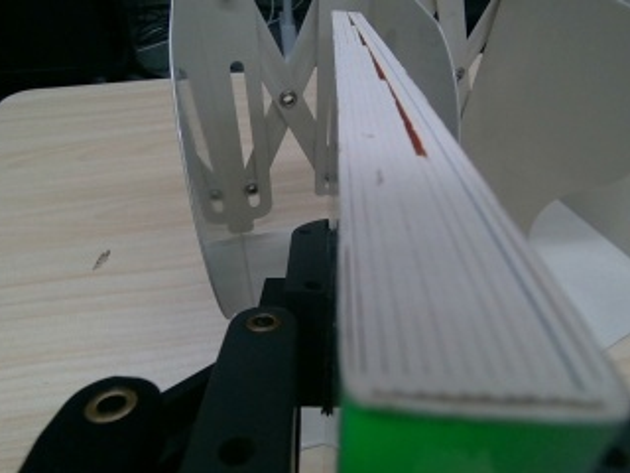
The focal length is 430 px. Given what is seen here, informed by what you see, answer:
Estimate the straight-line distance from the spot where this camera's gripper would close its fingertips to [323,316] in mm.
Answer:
24

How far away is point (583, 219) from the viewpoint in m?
0.292

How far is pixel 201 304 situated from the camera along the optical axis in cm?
24.6

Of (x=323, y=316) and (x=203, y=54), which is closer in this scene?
(x=323, y=316)

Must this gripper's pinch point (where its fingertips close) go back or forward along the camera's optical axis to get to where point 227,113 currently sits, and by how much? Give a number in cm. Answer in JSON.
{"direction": "forward", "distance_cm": 9.9}

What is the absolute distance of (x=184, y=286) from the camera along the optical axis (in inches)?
10.01

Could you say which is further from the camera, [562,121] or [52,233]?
[52,233]

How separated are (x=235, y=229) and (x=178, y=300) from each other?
0.056m

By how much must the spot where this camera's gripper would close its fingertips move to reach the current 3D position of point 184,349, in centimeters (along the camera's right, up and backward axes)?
(-8.2, -5.3, -11.5)

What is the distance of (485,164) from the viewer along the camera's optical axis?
0.851ft

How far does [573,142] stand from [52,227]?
310mm

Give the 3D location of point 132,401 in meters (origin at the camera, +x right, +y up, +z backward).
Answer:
(-0.030, -0.027, -0.070)

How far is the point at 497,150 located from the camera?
24.6 centimetres

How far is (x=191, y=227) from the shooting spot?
0.285m

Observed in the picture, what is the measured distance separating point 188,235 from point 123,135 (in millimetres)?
130

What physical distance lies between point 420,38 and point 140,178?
0.239 metres

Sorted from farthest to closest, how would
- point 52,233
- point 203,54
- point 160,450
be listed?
point 52,233 > point 203,54 > point 160,450

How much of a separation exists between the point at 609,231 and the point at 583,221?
18 millimetres

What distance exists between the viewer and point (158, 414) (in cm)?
7.0

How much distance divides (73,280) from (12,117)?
0.200 meters

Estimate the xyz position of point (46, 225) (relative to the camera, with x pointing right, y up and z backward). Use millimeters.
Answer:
(-177, 7, -284)

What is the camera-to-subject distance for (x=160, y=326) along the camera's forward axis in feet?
0.779

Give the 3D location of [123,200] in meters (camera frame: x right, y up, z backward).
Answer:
(-0.134, 0.025, -0.301)

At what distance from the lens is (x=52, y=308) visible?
0.243 meters

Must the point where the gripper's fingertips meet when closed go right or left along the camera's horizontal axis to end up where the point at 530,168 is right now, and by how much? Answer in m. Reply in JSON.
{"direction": "right", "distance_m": 0.105}

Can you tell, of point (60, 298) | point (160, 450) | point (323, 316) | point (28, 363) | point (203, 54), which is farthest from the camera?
point (60, 298)
